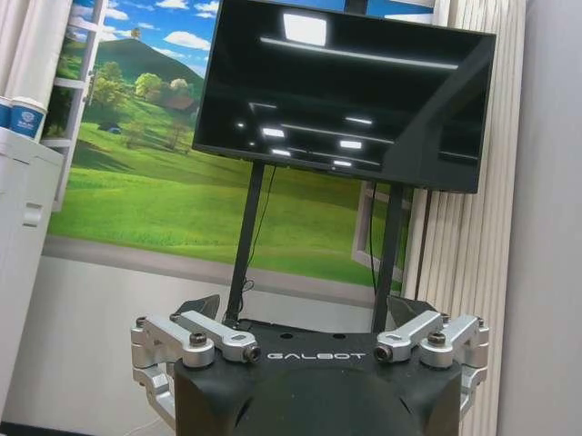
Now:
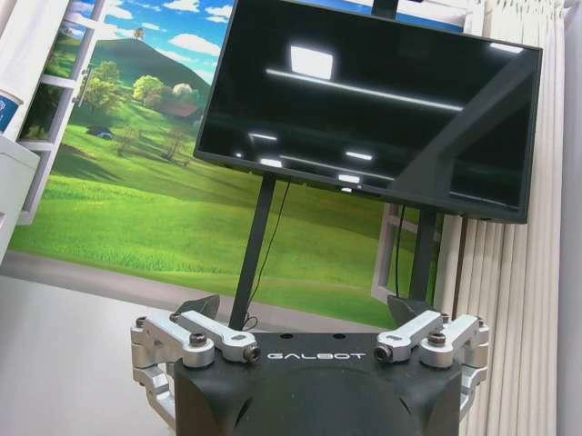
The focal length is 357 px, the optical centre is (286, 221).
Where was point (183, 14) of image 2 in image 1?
[174, 12]
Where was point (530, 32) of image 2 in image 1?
[493, 12]
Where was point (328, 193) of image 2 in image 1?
[312, 173]
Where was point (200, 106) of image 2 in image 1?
[195, 99]
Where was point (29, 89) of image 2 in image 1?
[45, 93]
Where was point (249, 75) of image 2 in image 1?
[235, 74]
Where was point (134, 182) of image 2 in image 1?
[143, 170]
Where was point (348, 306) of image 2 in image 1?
[332, 268]
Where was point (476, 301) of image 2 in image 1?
[438, 261]
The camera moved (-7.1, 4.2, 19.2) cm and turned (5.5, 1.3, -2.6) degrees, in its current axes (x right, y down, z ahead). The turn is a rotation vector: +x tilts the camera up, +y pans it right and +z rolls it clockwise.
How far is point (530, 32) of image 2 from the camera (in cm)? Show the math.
Same point in image 1: (493, 12)
Lens distortion: small
With the camera's turn undone = (493, 12) rotated by (-5.5, -1.3, 2.6) degrees = (481, 67)
Disparity in x = 481 - 530 = -49 px
Pixels from centre = 481 - 286 = 195 px
Depth = (focal length × move right - pixels from centre × move ahead) / disparity = (357 × (-7.1) - 195 × 19.2) / (-49) = (-2534.7 - 3744) / (-49) = -6278.7 / (-49) = 128.1 cm
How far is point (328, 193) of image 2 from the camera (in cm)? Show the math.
Same point in image 1: (312, 173)
Lens distortion: small
With the camera's turn undone = (312, 173) rotated by (-5.5, -1.3, 2.6) degrees = (305, 209)
Disparity in x = 305 - 328 = -23 px
Pixels from centre = 305 - 286 = 19 px
Depth = (focal length × move right - pixels from centre × move ahead) / disparity = (357 × (-7.1) - 19 × 19.2) / (-23) = (-2534.7 - 364.8) / (-23) = -2899.5 / (-23) = 126.1 cm
